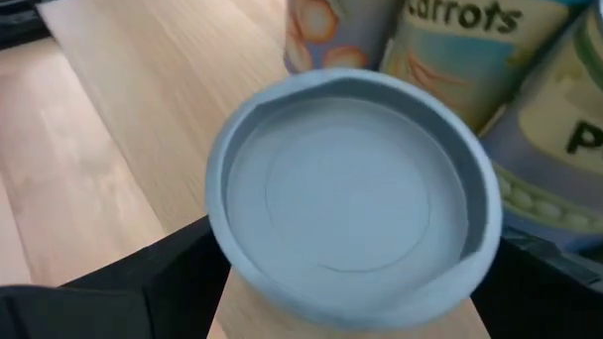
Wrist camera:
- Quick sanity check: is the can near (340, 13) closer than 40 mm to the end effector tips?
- no
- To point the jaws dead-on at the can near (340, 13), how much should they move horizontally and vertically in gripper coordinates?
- right by 2 mm and up by 69 mm
